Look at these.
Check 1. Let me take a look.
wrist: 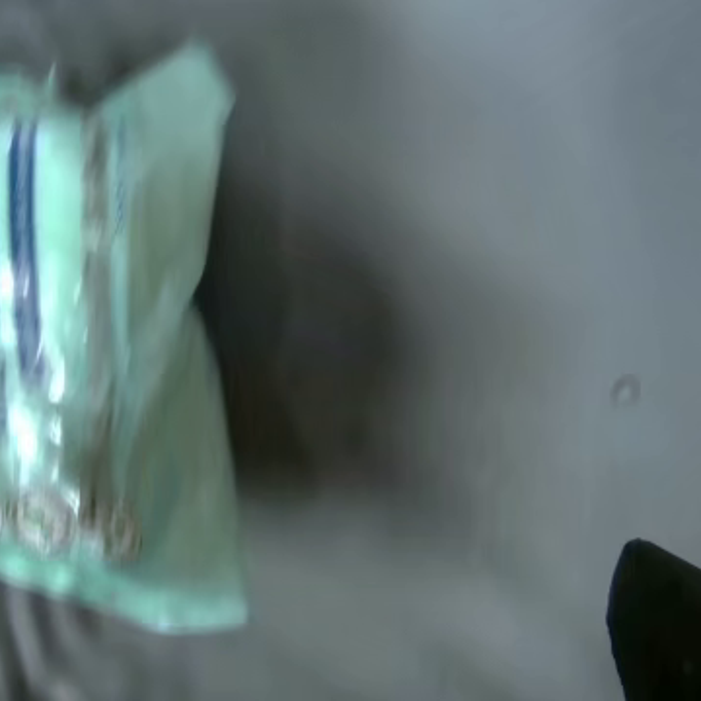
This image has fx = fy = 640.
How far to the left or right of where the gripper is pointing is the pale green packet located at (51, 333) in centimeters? That's 3.9 cm left.
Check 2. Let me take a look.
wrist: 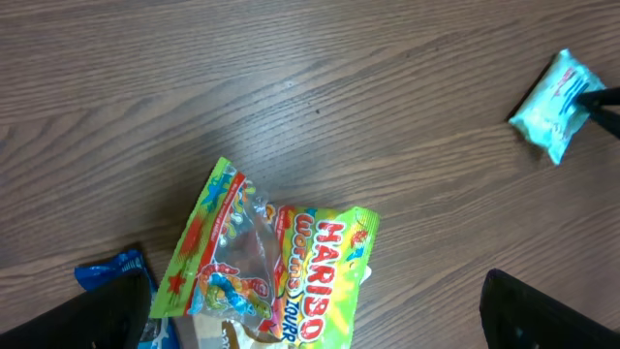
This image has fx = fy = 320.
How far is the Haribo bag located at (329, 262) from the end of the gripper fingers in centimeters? My estimate: 18.8 cm.
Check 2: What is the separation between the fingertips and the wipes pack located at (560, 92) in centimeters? 44.8 cm away.
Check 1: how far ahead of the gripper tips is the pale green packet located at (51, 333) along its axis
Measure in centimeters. About 3.6 cm, forward only.
